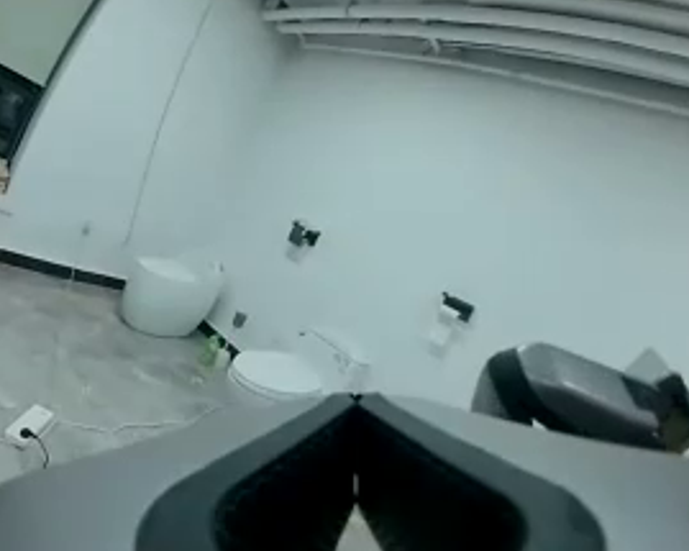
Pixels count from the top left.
The spot at (49, 144) is at a depth of 1.99 metres.
The spot at (331, 285) has a depth from the camera of 2.42 metres.
Comparing how far the spot at (185, 257) and the spot at (154, 108) are from the camera, the farther is the spot at (185, 257).
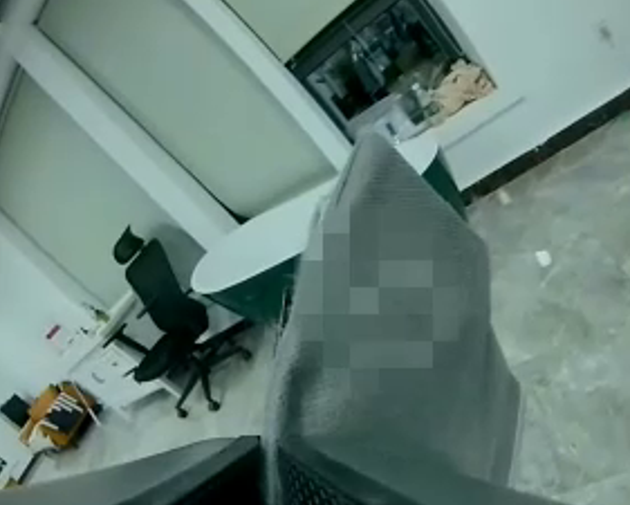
The spot at (149, 167) is at a depth of 1.85 metres.
The spot at (447, 37) has a depth from the camera of 1.51 metres.
Comparing how far the spot at (205, 70) and the spot at (66, 185) are from the camera, the farther is the spot at (66, 185).
